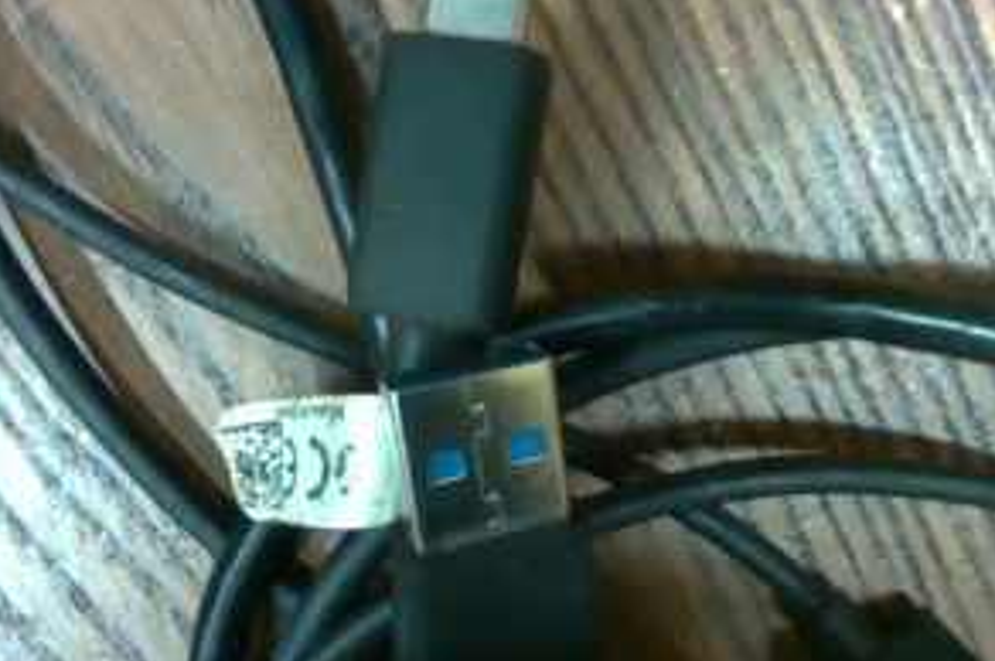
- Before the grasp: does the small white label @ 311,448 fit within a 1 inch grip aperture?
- yes
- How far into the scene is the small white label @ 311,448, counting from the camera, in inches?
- 3.6 inches
